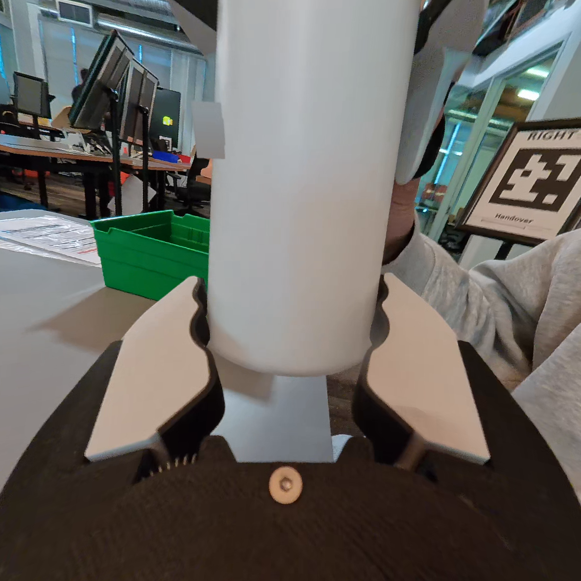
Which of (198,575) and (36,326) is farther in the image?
(36,326)

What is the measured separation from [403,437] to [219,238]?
0.267 ft

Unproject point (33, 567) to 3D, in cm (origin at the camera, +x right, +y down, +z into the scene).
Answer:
(-4.0, 4.4, 4.3)

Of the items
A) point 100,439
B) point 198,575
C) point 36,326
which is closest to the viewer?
point 198,575

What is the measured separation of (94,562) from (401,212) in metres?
0.227

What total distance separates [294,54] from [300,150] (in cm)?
2.5

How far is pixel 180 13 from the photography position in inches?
4.34

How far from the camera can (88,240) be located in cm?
60.3

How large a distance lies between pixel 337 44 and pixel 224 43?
3.5 cm

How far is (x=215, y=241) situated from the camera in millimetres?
101

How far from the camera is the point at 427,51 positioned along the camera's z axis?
106 millimetres

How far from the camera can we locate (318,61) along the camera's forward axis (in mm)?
79

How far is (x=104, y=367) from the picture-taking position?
7.8cm

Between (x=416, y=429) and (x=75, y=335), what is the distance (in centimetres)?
38.7

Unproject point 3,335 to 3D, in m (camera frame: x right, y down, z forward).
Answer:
(-0.310, 0.050, 0.301)

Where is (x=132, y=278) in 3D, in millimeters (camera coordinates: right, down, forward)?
(-239, -18, 424)

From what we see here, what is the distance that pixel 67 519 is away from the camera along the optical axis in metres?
0.048

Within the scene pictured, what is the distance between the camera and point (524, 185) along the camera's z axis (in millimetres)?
700

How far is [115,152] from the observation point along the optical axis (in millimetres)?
1068

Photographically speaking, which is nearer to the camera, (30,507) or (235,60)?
(30,507)

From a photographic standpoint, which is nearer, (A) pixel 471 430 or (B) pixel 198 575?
(B) pixel 198 575

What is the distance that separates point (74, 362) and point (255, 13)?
0.337 metres

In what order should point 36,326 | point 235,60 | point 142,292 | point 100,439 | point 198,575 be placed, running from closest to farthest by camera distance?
point 198,575 < point 100,439 < point 235,60 < point 36,326 < point 142,292
